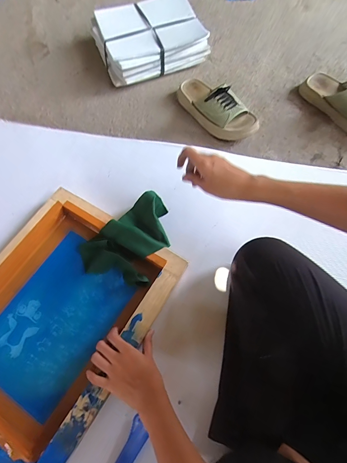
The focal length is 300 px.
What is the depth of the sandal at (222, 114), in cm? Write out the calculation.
Opposite edges: (189, 79), (247, 137)
Physical size ≈ 20.8 cm
Apparent size = √((247 - 189)² + (137 - 79)²) = 82 px
Depth = focal length × physical size / apparent size = 300 × 20.8 / 82 = 76.1 cm
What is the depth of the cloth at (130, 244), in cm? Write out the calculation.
Opposite edges: (85, 272), (165, 206)
Physical size ≈ 20.4 cm
Apparent size = √((165 - 85)² + (272 - 206)²) = 104 px
Depth = focal length × physical size / apparent size = 300 × 20.4 / 104 = 58.8 cm
